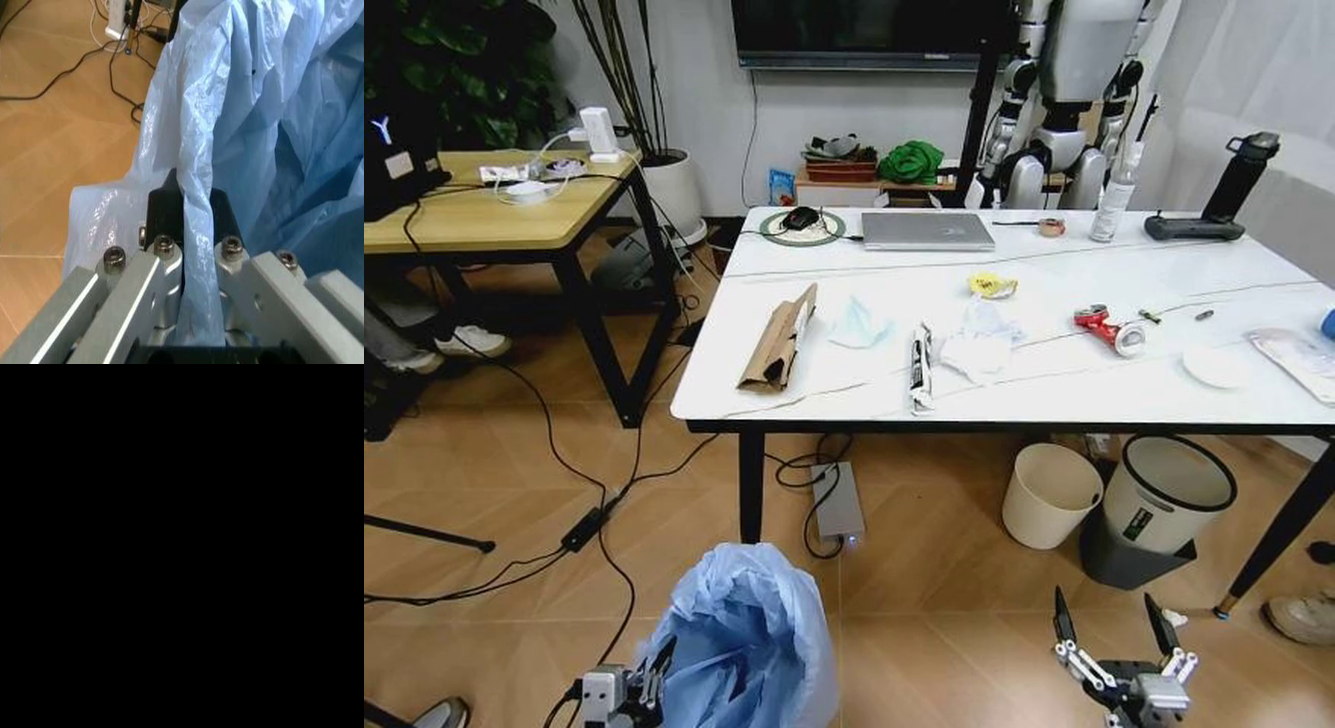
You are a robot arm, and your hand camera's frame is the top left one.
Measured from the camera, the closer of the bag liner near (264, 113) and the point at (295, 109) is the bag liner near (264, 113).
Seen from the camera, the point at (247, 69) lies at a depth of 0.13 m.
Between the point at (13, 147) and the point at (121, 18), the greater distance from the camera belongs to the point at (121, 18).
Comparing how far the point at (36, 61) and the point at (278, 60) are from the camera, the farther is the point at (36, 61).
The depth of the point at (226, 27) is 0.11 m.
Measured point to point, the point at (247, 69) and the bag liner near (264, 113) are 0.03 m apart.
